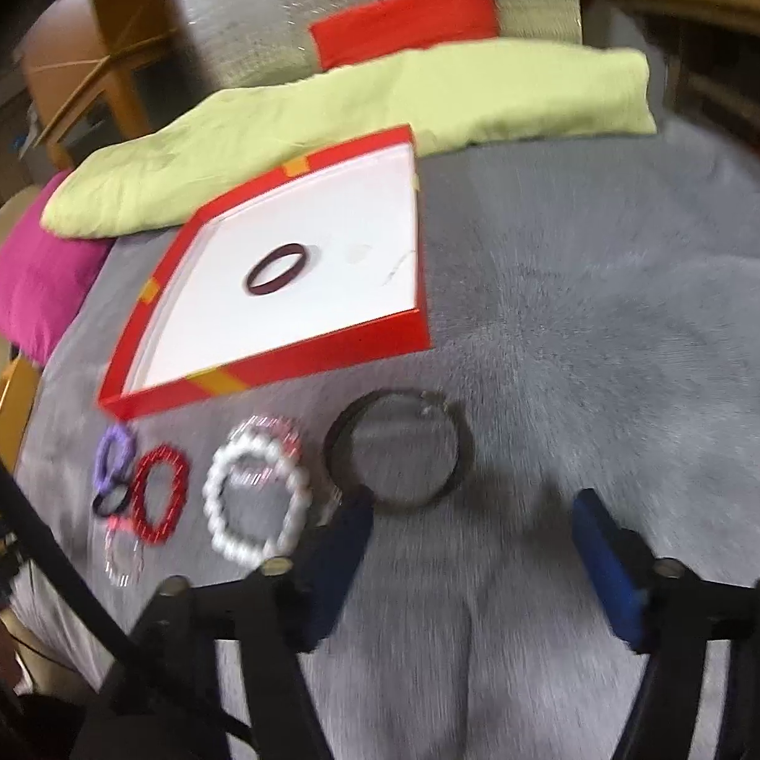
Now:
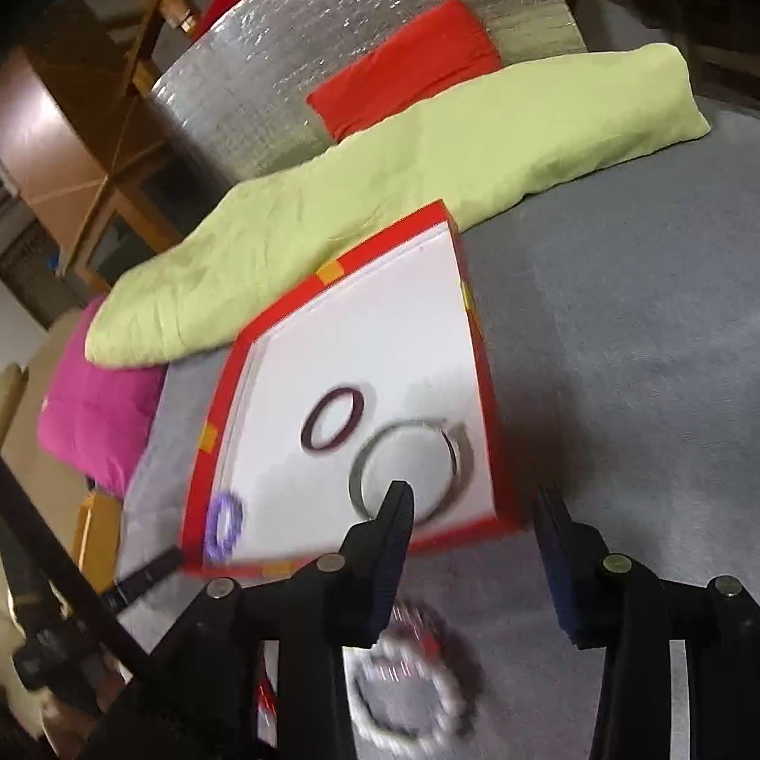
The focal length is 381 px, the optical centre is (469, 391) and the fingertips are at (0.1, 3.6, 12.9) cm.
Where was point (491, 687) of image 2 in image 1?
[336, 490]
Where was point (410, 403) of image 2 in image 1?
[351, 258]
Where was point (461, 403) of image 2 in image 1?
[394, 260]
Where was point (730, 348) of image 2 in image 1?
[599, 273]
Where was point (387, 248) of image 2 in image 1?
[352, 155]
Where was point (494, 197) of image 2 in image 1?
[442, 138]
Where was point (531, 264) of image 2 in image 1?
[469, 192]
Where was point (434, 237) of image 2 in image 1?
[395, 154]
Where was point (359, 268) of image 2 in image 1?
[323, 168]
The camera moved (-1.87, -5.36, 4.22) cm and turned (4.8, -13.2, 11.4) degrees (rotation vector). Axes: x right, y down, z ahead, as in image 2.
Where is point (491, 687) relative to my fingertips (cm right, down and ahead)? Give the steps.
In image 1: (336, 490)
Lens distortion: too large to triangulate
Estimated depth ≈ 11.9 cm
Right of the camera ≈ 0.9 cm
Down from the camera ≈ 11.9 cm
Offset = (right, down, depth) − fingertips = (0.9, 11.9, 11.9) − (0.1, 3.6, 12.9) = (0.8, 8.3, -1.0) cm
Would closing now pinch that exact spot? no
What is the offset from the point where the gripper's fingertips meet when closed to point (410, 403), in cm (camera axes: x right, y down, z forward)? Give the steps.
In image 1: (351, 258)
Lens distortion: too large to triangulate
Estimated depth ≈ 21.6 cm
Right of the camera = (x − centre x) × depth / focal length = (410 − 469) × 21.6 / 381 = -3.3 cm
Down from the camera = (y − centre y) × depth / focal length = (403 − 391) × 21.6 / 381 = 0.7 cm
Offset = (right, down, depth) − fingertips = (-3.3, 0.7, 21.6) − (0.1, 3.6, 12.9) = (-3.4, -2.9, 8.7) cm
Would closing now pinch that exact spot? no
